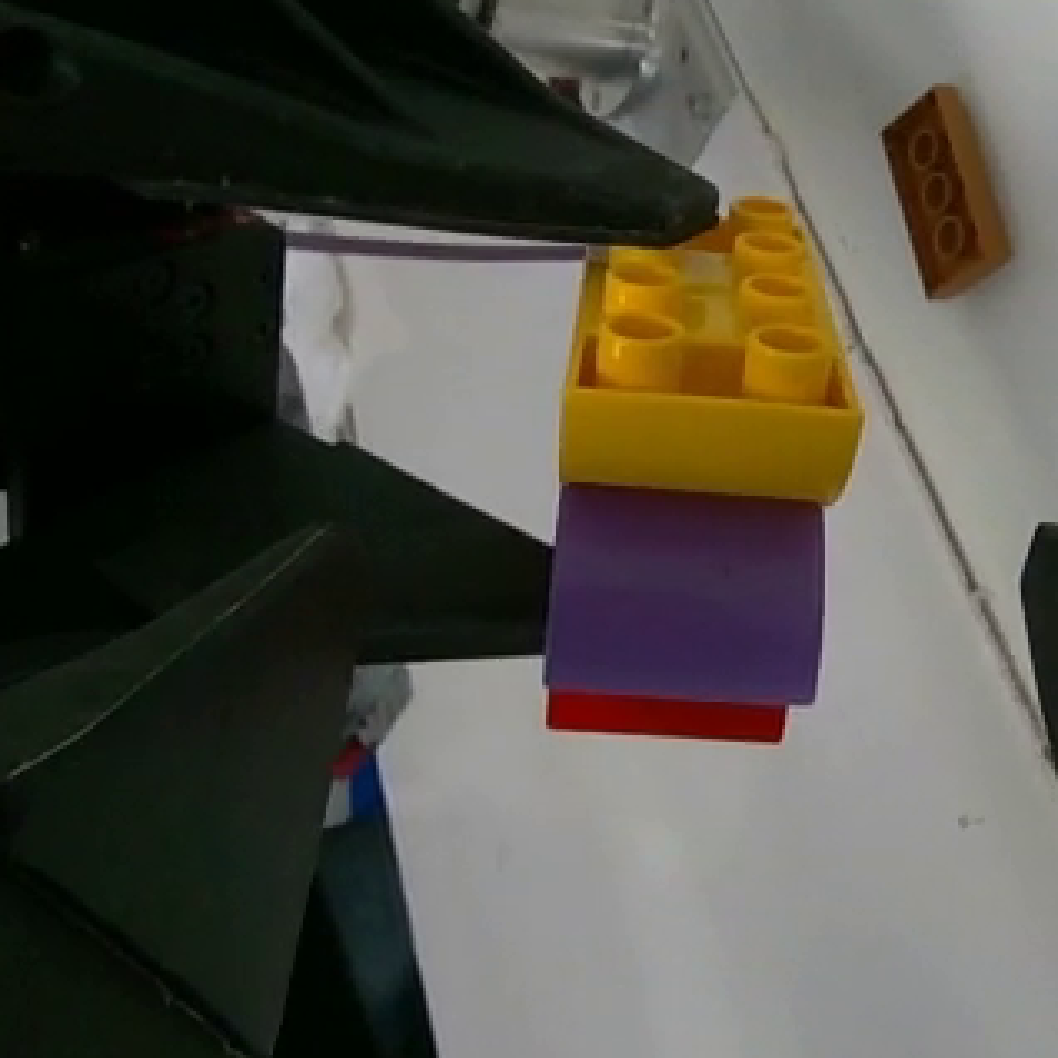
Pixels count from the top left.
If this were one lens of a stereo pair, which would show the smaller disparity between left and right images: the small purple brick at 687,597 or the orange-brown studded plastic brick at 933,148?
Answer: The orange-brown studded plastic brick
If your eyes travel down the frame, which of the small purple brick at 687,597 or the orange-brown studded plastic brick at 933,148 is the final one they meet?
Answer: The small purple brick
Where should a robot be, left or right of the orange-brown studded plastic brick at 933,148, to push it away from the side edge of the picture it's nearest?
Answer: Right
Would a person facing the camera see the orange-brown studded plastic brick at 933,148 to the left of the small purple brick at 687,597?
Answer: Yes
